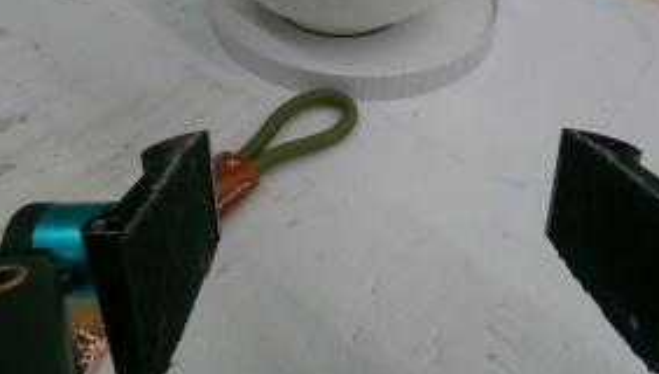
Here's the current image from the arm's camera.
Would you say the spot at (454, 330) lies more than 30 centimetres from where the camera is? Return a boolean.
false
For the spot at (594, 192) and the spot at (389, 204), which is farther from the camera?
spot at (389, 204)
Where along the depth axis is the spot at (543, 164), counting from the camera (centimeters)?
22.9
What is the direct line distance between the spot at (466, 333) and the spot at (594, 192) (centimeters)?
9.6
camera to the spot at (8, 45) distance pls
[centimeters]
27.5
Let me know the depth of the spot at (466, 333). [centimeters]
17.6
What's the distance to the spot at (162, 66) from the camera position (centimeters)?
26.7
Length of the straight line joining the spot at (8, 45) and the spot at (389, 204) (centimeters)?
22.3
